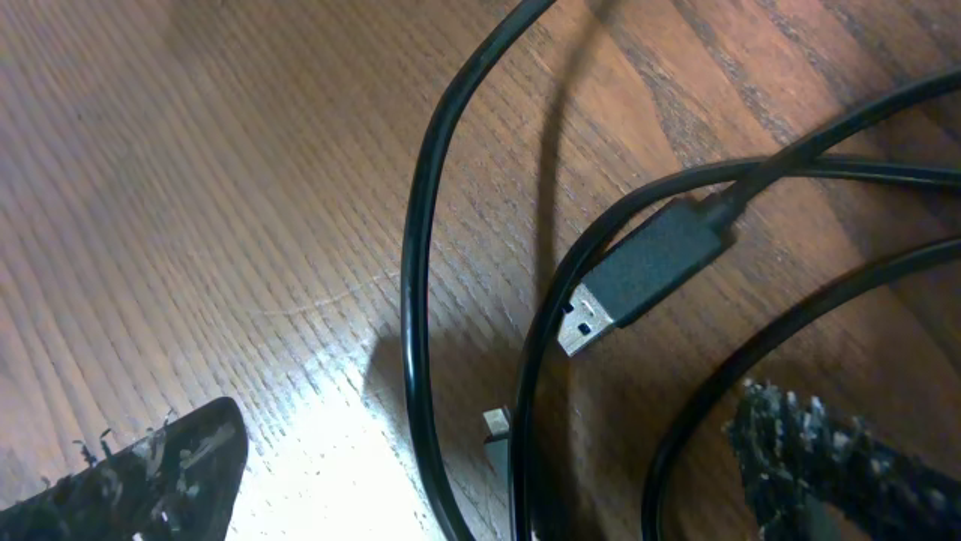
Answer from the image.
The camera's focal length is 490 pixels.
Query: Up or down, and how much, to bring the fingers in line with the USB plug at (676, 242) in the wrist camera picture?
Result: That's 3.4 cm up, gripper frame.
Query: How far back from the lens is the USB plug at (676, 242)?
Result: 10.2 cm or so.
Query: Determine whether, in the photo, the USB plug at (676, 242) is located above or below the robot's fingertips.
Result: In the photo, the USB plug at (676, 242) is above the robot's fingertips.
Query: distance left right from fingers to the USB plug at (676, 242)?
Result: Approximately 4.2 cm right.
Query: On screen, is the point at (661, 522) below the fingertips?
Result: Yes.
